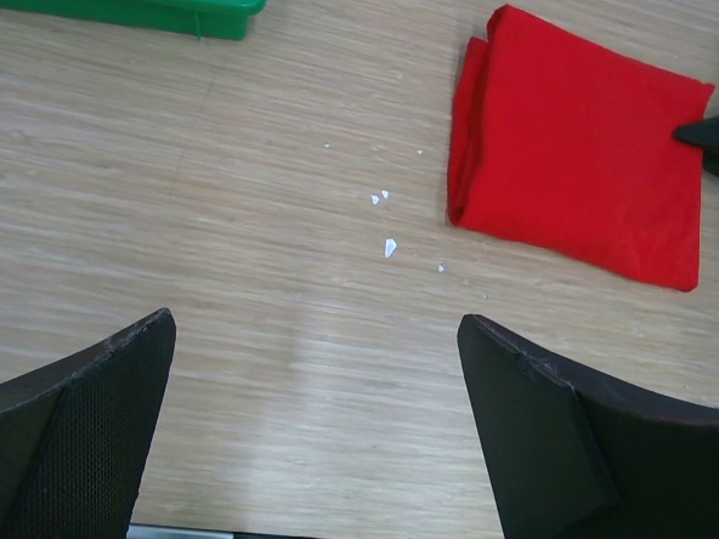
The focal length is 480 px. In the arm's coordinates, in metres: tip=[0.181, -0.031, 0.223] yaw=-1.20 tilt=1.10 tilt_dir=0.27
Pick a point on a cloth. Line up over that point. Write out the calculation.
Cloth: at (569, 164)
Where the gripper would land: (268, 351)
Gap right in the image: about 0.248 m
Gap up in the image: about 0.157 m
Image right, in the arm's axes = (cos(yaw), sin(yaw)) = (cos(-1.20), sin(-1.20)) = (0.362, -0.932)
Image up, in the arm's axes = (-sin(yaw), cos(yaw)) = (0.932, 0.362)
Move = gap right * image right + gap up * image up = 0.248 * (0.362, -0.932) + 0.157 * (0.932, 0.362) = (0.236, -0.174) m
New position = tip + move = (0.181, -0.031) + (0.236, -0.174) = (0.417, -0.205) m
Length of the move = sqrt(0.236^2 + (-0.174)^2) = 0.293 m
Lined up to begin with (within 0.02 m)? 0.293 >= 0.02, so no
